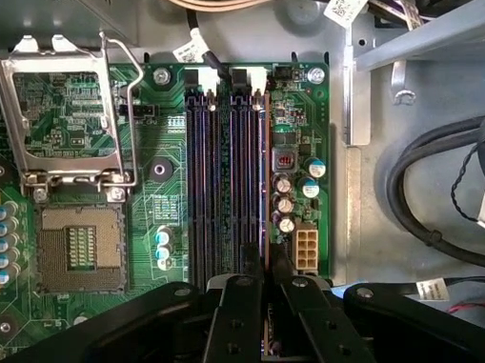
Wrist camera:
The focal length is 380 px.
distance camera to the ram at (266, 173) = 0.170 m
the open processor socket at (80, 243) real width = 0.040 m
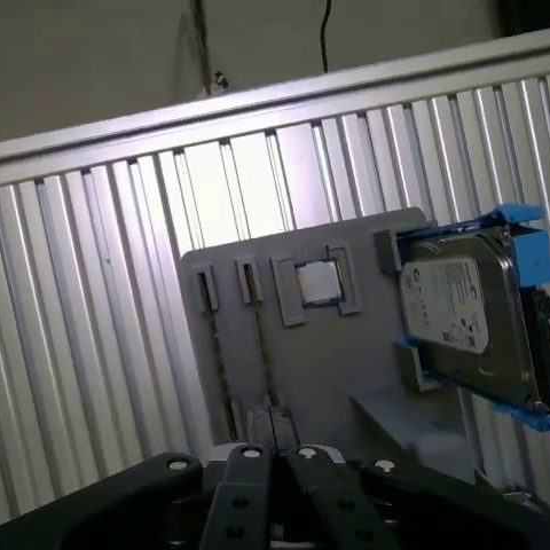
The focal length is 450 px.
distance camera to the processor chip at (319, 283) = 0.366 m
the processor chip at (319, 283) real width = 0.031 m
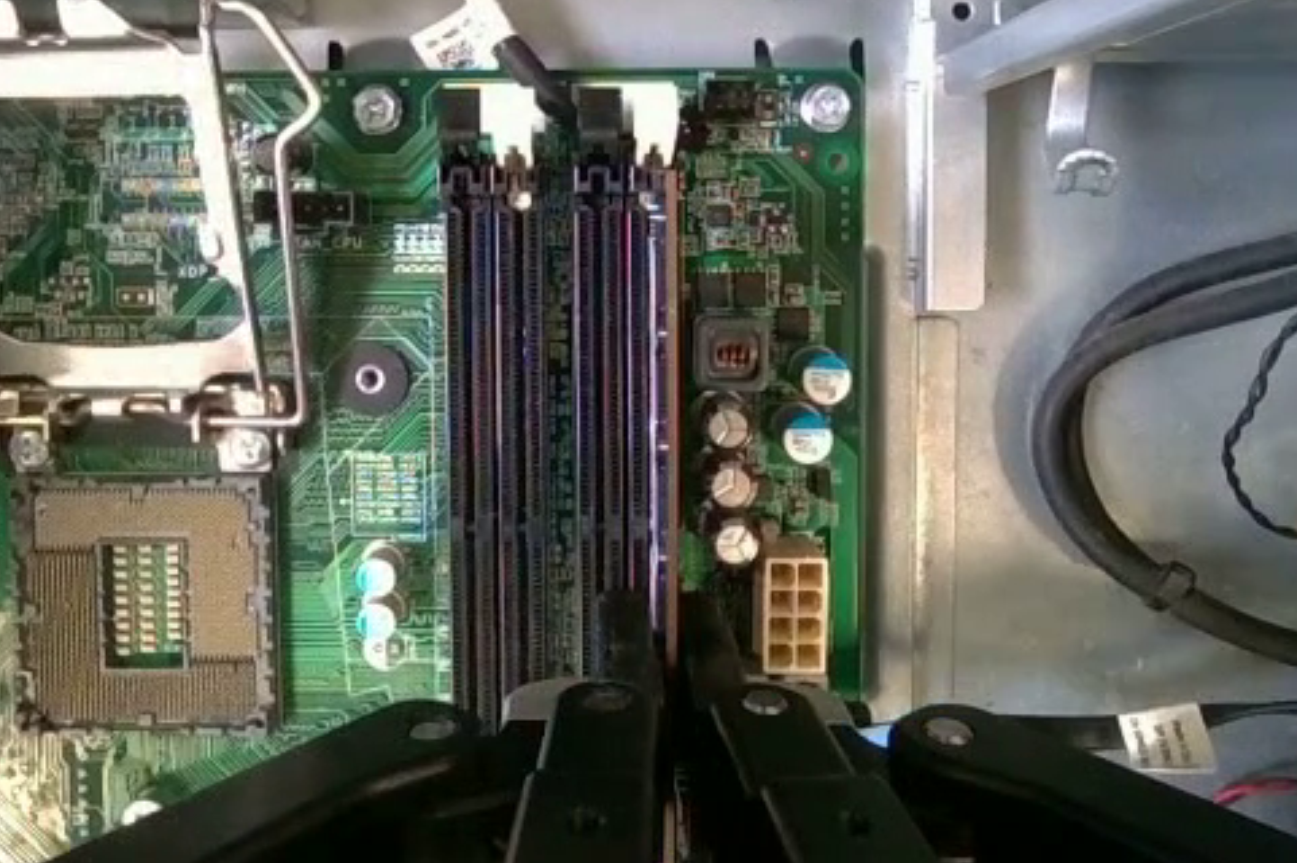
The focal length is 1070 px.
distance camera to the open CPU socket at (133, 591) = 0.175 m
the open CPU socket at (133, 591) real width = 0.041 m
